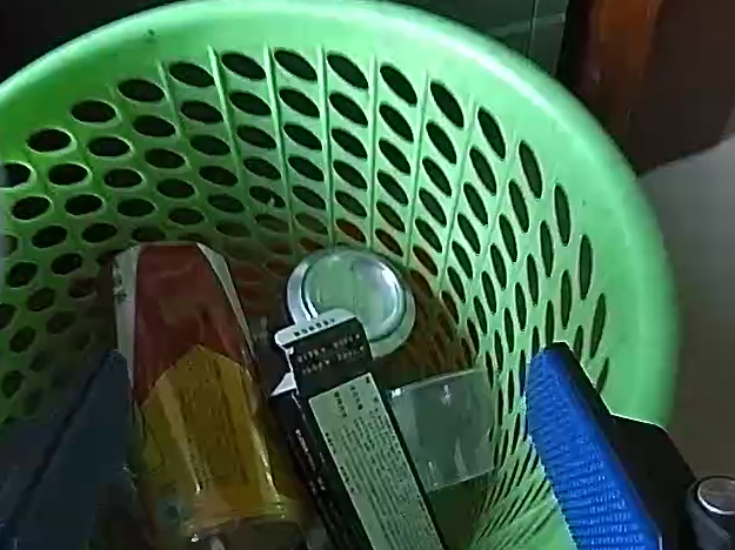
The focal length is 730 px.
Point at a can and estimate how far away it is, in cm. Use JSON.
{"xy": [347, 293], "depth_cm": 34.5}
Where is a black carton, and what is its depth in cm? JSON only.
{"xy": [359, 463], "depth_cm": 28.3}
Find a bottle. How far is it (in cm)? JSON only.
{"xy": [207, 428], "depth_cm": 27.2}
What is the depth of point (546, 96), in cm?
25.1
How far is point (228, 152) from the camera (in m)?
0.344
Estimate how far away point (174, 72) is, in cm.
31.1
